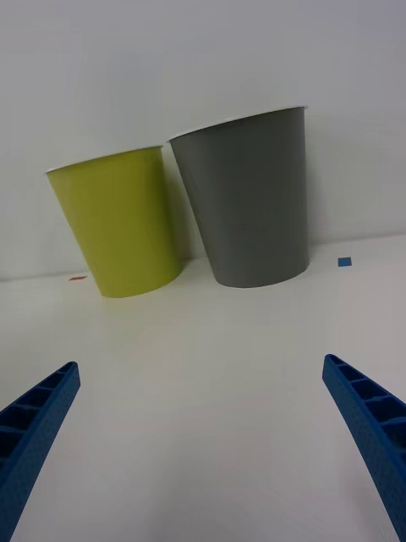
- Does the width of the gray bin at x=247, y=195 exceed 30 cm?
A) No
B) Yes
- A
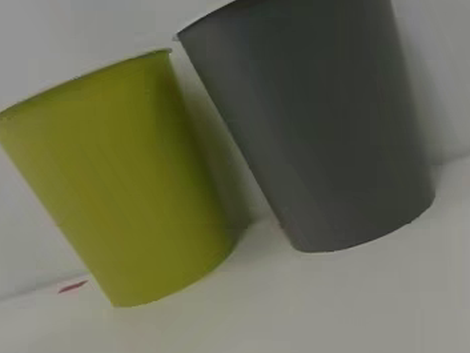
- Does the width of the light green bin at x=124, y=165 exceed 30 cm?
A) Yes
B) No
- B
